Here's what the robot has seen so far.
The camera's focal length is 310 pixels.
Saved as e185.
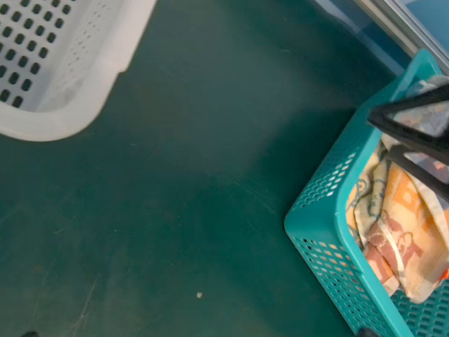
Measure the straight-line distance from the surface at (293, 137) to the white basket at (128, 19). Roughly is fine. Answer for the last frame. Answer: 11 inches.
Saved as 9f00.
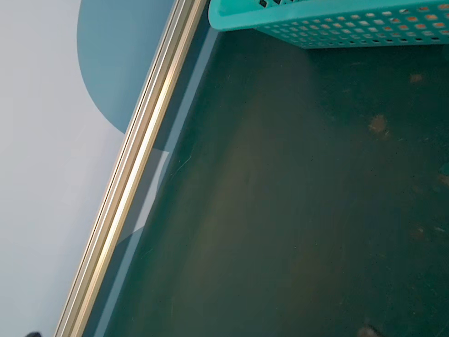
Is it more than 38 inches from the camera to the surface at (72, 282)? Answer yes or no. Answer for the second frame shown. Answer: No.
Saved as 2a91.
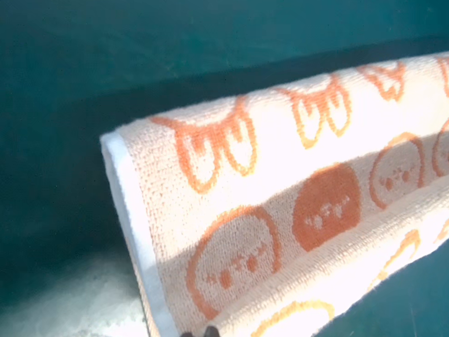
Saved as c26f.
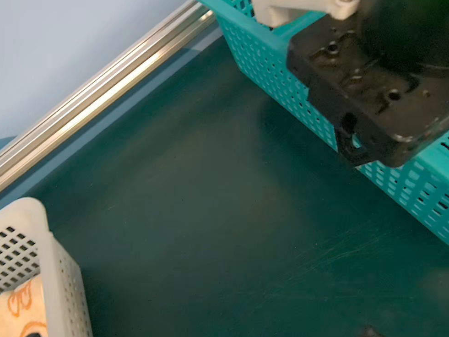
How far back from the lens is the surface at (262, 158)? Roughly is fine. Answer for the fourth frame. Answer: 14 inches.
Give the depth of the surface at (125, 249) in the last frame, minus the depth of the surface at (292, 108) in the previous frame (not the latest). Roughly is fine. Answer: 8 inches.
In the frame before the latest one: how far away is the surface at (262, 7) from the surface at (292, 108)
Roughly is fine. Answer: 2 inches.
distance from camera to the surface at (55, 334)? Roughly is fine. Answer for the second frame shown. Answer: 17 inches.
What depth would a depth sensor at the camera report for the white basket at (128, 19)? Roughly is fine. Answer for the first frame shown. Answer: 7 inches.
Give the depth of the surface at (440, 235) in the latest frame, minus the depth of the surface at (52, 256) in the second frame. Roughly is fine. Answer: -5 inches.
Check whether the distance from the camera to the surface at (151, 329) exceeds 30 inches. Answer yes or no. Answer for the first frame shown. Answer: No.
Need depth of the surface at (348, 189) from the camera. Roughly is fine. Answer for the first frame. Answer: 11 inches.
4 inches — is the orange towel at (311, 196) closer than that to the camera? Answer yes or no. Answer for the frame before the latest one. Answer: No.
